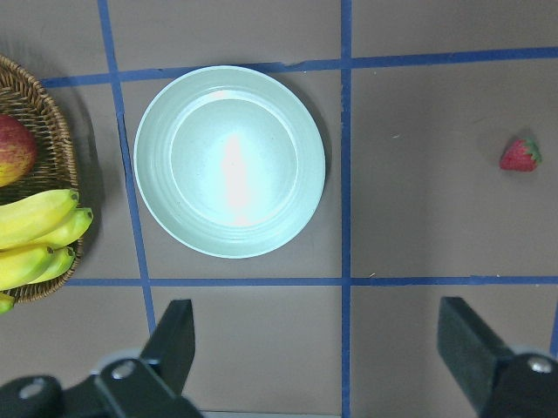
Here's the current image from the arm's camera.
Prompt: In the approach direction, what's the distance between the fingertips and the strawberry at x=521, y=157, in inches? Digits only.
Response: 9.7

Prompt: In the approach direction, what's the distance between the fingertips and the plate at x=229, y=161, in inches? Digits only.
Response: 11.1

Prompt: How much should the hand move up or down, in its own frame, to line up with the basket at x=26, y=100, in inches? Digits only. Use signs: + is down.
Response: -3.7

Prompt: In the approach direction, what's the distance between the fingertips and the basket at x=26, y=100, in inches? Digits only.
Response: 11.3

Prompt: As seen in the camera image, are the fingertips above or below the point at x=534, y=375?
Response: above

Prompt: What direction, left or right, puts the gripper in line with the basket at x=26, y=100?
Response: left

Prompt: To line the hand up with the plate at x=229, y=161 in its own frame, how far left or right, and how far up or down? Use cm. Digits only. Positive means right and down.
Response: -7.7, -3.0

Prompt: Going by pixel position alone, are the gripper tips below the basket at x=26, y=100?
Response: yes

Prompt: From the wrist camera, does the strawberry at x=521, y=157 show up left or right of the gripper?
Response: right

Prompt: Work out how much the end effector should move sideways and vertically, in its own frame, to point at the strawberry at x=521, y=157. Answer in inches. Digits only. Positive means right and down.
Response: 8.2, -1.5

